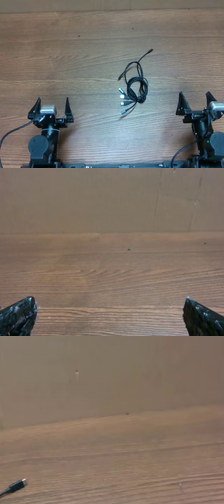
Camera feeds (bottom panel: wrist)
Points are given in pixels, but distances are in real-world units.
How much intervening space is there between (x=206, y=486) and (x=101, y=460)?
0.532ft

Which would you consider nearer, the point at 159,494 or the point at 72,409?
the point at 159,494

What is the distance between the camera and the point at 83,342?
56.5 cm

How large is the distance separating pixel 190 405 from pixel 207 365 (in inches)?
3.57

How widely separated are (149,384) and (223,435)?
0.185 metres

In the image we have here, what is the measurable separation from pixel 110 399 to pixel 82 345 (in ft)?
0.440

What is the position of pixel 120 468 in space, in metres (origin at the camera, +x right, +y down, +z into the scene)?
(0.011, 0.077, 0.439)

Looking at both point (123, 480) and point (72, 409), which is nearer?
point (123, 480)

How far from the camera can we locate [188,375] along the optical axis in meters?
0.624

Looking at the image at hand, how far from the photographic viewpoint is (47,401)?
602mm

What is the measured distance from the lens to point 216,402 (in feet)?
2.140

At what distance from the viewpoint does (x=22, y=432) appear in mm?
586

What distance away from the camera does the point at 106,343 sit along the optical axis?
0.573 meters

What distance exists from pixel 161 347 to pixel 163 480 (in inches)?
11.89

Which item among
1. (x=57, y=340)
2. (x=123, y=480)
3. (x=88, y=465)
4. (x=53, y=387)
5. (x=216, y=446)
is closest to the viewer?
(x=123, y=480)

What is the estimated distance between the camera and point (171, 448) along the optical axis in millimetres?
487

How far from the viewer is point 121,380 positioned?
60.8 cm

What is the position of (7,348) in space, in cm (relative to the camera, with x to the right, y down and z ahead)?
(-21.9, -15.4, 54.6)

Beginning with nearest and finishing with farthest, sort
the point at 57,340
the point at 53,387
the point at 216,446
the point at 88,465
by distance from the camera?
the point at 88,465 < the point at 216,446 < the point at 57,340 < the point at 53,387

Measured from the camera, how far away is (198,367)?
62.0 centimetres

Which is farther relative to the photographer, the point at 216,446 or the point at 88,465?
the point at 216,446

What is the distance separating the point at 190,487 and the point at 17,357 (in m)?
0.415

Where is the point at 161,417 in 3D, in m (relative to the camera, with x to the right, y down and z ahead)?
(0.101, -0.004, 0.602)
